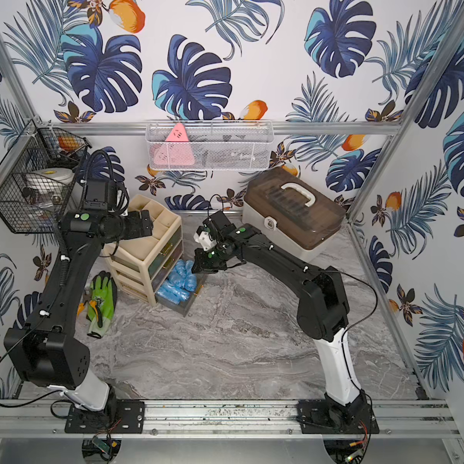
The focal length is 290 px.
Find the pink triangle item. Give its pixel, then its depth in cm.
(176, 150), 95.8 cm
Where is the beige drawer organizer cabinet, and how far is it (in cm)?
(137, 263), 78.0 cm
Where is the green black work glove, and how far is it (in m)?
(103, 286), 0.990 m
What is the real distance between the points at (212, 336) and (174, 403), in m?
0.216
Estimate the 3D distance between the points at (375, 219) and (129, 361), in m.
1.027
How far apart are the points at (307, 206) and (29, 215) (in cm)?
85.9
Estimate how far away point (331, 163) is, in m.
1.095
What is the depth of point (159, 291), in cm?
94.1
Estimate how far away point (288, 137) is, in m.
1.006
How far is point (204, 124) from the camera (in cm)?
96.0
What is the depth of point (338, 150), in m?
1.053
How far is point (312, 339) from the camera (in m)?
0.596
